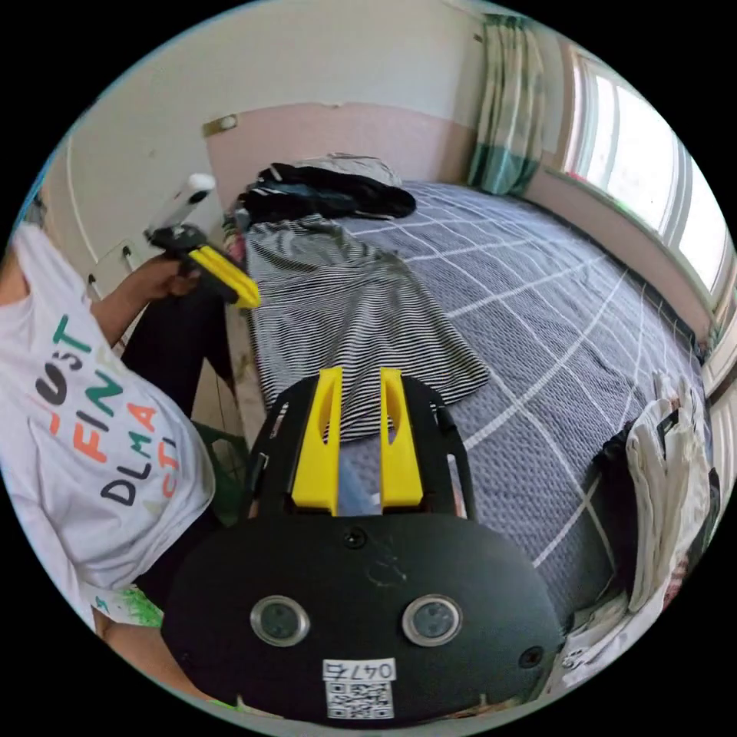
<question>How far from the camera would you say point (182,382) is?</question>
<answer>0.322 meters</answer>
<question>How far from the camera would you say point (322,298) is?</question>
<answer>0.318 meters</answer>
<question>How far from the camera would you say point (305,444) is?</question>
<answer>0.076 meters</answer>
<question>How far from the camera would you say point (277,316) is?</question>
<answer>0.291 meters</answer>
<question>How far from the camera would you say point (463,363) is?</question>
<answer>0.257 meters</answer>
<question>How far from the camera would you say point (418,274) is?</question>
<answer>0.381 meters</answer>
